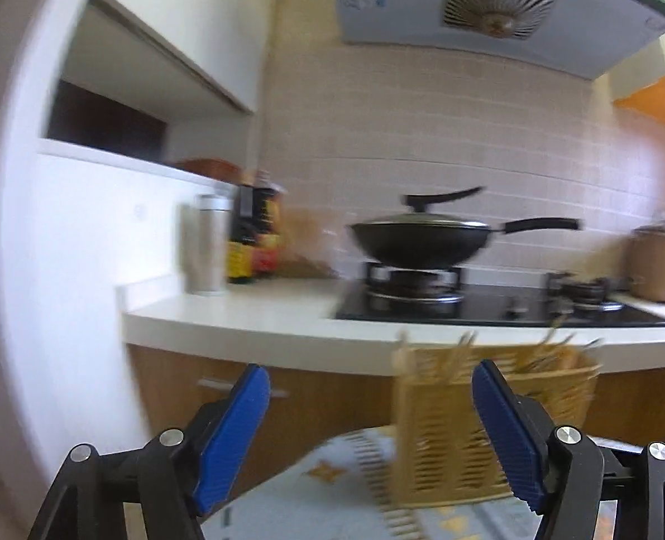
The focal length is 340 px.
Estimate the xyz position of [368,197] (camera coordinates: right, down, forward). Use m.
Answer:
(0.104, -0.216, 1.004)

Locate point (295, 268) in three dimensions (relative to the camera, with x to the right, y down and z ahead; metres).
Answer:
(-0.107, -0.004, 0.980)

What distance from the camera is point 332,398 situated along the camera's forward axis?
462 millimetres

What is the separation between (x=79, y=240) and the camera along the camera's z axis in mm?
401

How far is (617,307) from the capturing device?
0.580 meters

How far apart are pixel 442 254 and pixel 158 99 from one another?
2.854 feet

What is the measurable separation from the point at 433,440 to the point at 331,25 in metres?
1.208

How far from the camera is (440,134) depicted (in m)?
0.948

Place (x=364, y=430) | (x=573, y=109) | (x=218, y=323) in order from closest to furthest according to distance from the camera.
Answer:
(x=364, y=430) < (x=218, y=323) < (x=573, y=109)

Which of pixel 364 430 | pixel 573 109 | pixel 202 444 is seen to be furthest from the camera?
pixel 573 109

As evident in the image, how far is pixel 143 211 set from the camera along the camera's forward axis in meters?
0.552

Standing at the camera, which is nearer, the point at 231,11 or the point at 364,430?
the point at 364,430

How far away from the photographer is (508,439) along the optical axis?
7.3 centimetres

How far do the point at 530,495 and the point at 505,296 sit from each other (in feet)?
2.486

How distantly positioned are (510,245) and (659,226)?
1.697 ft

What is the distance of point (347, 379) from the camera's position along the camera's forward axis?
454 mm

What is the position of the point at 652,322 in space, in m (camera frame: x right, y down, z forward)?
(0.622, 0.099, 0.448)

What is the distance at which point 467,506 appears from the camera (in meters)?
0.253

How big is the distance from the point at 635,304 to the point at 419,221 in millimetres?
690

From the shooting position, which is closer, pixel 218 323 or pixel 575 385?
pixel 575 385

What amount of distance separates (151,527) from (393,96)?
43.54 inches

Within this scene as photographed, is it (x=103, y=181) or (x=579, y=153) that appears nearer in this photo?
(x=103, y=181)

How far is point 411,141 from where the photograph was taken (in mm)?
965
